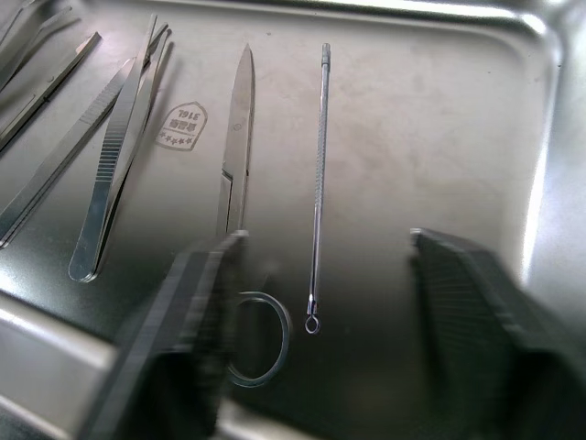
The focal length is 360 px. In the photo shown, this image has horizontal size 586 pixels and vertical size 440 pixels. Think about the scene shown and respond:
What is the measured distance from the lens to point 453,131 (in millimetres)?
121

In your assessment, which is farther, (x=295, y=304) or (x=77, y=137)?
(x=77, y=137)

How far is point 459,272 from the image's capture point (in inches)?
2.93

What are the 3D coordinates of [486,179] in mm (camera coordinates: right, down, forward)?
(60, -12, 111)

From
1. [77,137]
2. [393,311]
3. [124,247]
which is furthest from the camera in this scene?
[77,137]

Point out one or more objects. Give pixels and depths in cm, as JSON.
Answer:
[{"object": "thin probe", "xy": [319, 174], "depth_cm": 12.1}]

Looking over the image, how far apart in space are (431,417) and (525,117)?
0.102 meters

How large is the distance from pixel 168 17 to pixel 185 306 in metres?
0.166

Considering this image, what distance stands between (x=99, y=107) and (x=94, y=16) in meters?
0.078

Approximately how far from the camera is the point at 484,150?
0.385 ft

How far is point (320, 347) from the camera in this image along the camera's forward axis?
98 mm

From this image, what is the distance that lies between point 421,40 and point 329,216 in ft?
0.265

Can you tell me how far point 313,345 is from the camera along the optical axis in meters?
0.098

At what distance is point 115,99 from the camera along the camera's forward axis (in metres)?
0.152

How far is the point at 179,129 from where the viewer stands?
140mm

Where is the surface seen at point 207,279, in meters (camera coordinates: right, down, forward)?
(-0.017, 0.012, 0.070)

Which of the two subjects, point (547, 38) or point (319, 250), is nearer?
point (319, 250)

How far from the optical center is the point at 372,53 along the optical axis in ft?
0.454
